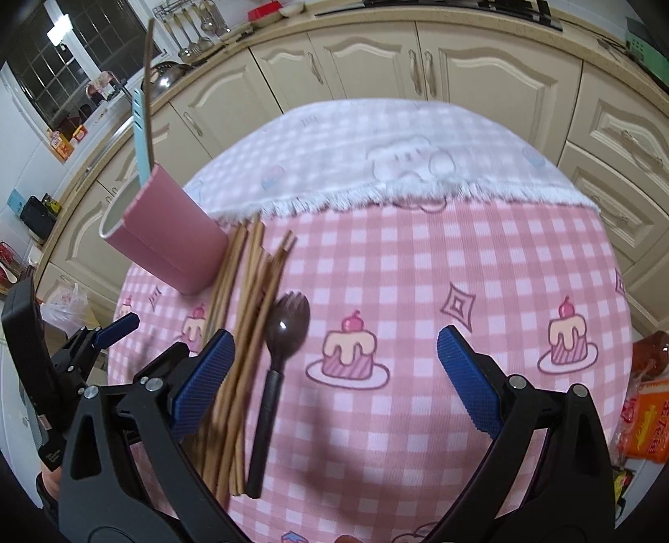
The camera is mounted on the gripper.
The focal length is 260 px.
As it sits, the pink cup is 0.107 m tall.
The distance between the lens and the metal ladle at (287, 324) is 0.178 m.
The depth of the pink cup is 0.161 m.
